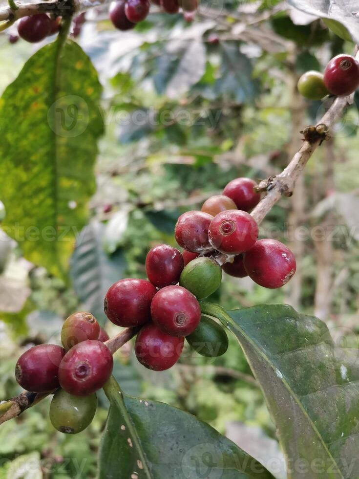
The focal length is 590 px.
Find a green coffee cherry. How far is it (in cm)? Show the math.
Position in the image: (72, 411)
Opposite edges: (50, 415), (96, 406)
Span in the image = sqrt((96 - 50)^2 + (415 - 406)^2) = 47 px
Physical span: about 1.2 cm
Distance from the camera = focal length * physical span / span in the image = 590 * 1.2 / 47 = 15.1 cm
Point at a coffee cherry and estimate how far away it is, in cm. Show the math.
Position in the image: (85, 368)
Opposite edges: (65, 390), (106, 346)
Span in the image = sqrt((106 - 65)^2 + (390 - 346)^2) = 60 px
Physical span: about 1.5 cm
Distance from the camera = focal length * physical span / span in the image = 590 * 1.5 / 60 = 14.8 cm
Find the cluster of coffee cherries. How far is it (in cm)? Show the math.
Position in the image: (197, 277)
Opposite edges: (135, 352), (260, 195)
Span in the image = sqrt((260 - 135)^2 + (352 - 195)^2) = 201 px
Physical span: about 5.4 cm
Distance from the camera = focal length * physical span / span in the image = 590 * 5.4 / 201 = 15.9 cm
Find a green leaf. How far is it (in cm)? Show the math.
Position in the image: (94, 269)
Opposite edges: (94, 220), (98, 320)
Span in the image = sqrt((98 - 94)^2 + (320 - 220)^2) = 100 px
Physical span: about 6.2 cm
Distance from the camera = focal length * physical span / span in the image = 590 * 6.2 / 100 = 36.6 cm
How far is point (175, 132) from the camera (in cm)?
51.5
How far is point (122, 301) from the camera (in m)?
0.153
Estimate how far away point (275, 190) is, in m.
0.168
